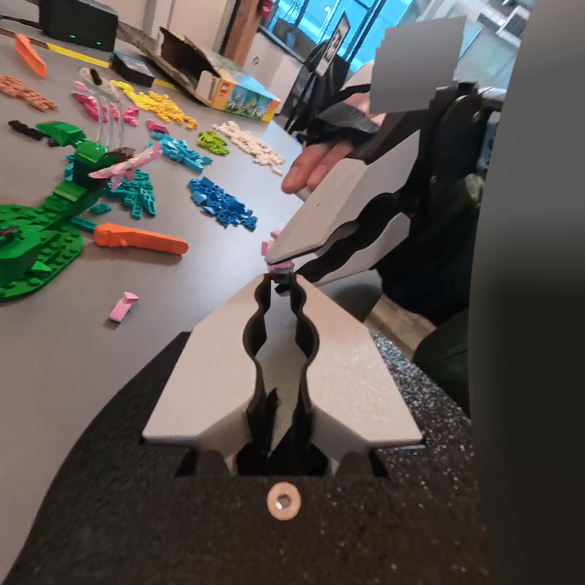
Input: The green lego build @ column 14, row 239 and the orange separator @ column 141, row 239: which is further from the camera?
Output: Comparing the orange separator @ column 141, row 239 and the green lego build @ column 14, row 239, the more distant object is the orange separator.
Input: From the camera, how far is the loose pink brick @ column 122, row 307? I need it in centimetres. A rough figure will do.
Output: The z-distance from the camera to the loose pink brick @ column 122, row 307 is 19 centimetres.
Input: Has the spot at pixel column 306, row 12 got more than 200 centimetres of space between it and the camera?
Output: yes
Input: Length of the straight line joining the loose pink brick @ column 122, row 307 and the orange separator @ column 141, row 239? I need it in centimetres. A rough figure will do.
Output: The direct distance between the loose pink brick @ column 122, row 307 and the orange separator @ column 141, row 239 works out to 7 centimetres.
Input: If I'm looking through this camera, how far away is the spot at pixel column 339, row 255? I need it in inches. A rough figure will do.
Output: Relative to the camera, the spot at pixel column 339, row 255 sits at a depth of 7 inches.
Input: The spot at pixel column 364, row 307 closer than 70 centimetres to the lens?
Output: yes
